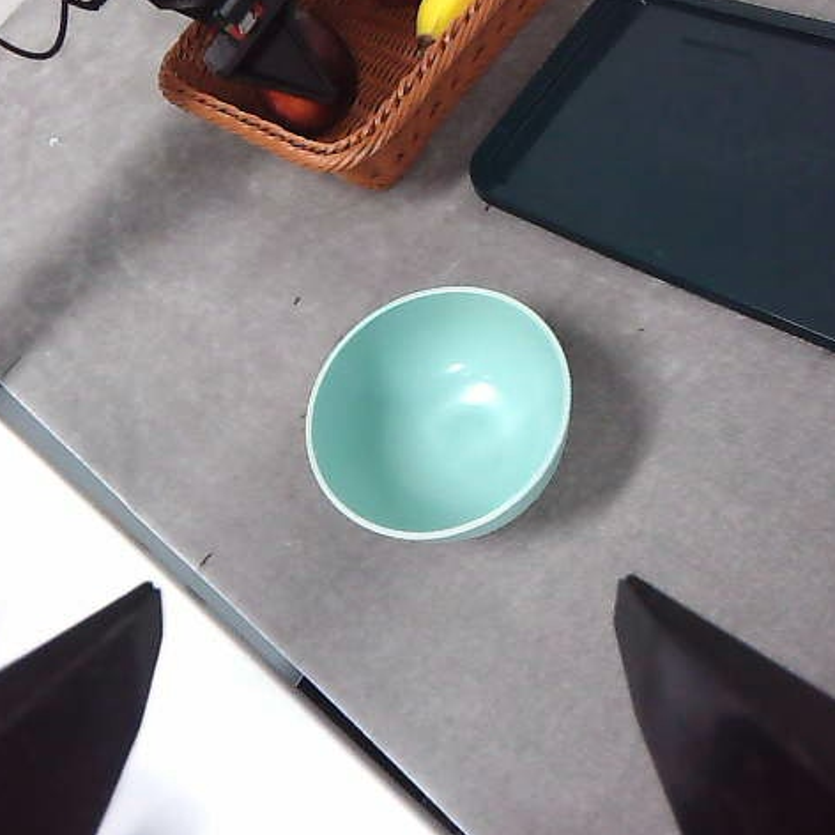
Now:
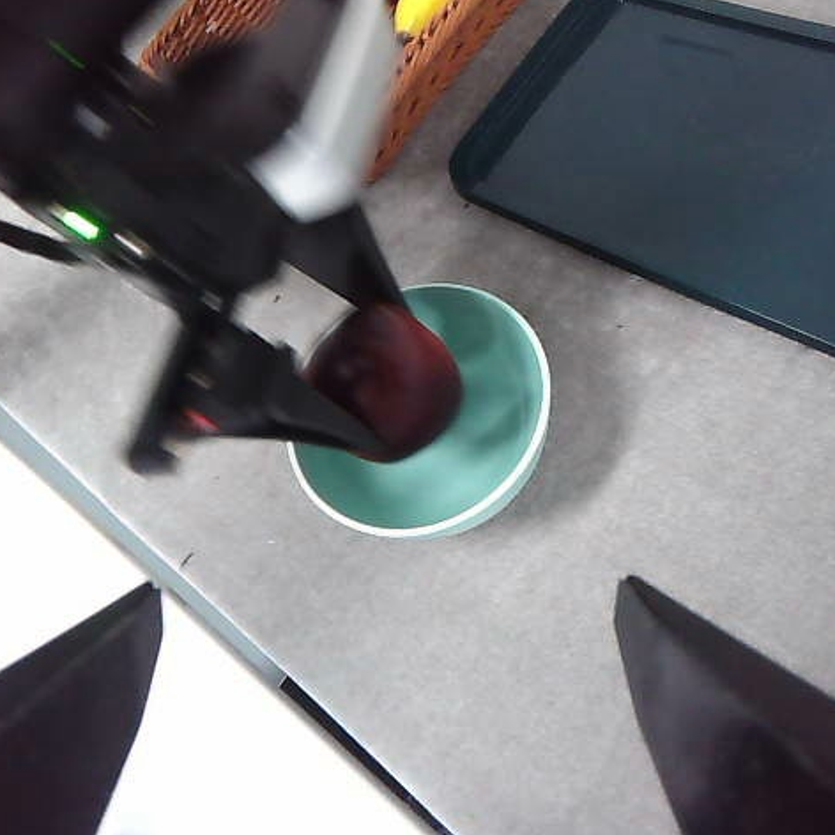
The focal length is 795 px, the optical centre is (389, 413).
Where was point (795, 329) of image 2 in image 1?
[820, 335]
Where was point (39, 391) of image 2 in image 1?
[62, 391]
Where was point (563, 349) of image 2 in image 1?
[583, 353]
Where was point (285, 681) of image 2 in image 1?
[302, 682]
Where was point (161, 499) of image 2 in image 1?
[181, 499]
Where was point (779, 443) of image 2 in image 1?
[802, 448]
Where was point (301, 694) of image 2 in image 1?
[318, 695]
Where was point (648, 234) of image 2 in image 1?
[670, 237]
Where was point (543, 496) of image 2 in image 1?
[563, 500]
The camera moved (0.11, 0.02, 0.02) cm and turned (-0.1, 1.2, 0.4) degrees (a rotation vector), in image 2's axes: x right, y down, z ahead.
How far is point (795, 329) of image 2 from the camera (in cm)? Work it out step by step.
Same point in image 1: (820, 335)
Lens distortion: small
Without the rotation = (820, 335) rotated by (0.1, -1.2, -0.4) degrees = (798, 332)
Parallax in x = 798 - 795 = 3 px, too small to triangulate
Depth ≈ 34.7 cm
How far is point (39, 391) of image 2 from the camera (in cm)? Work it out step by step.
Same point in image 1: (62, 391)
Lens distortion: small
Without the rotation = (62, 391) rotated by (0.1, -1.2, -0.4) degrees = (42, 392)
Parallax in x = 42 - 39 = 3 px, too small to triangulate
Depth ≈ 50.3 cm
